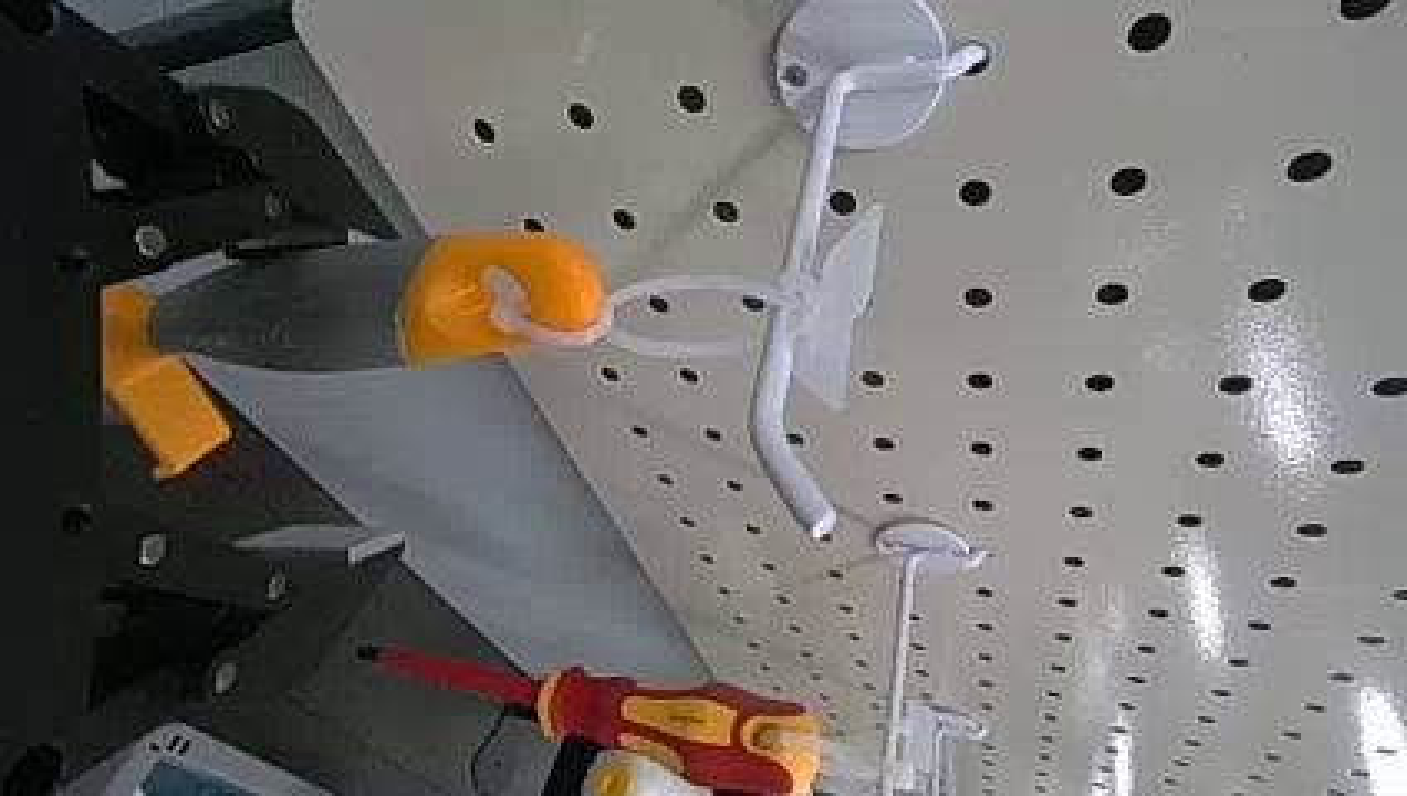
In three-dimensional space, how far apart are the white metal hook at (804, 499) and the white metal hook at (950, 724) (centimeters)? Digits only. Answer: 35.6
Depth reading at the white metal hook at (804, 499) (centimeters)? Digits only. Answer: 8.1
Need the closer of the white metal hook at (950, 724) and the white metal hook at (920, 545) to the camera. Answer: white metal hook at (920, 545)
